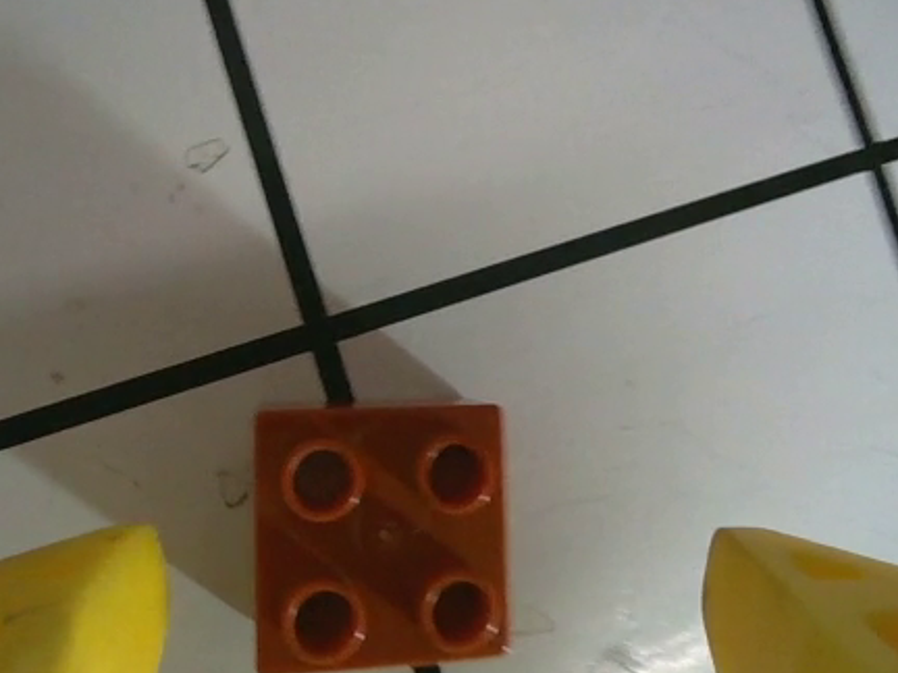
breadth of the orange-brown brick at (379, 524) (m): 0.03
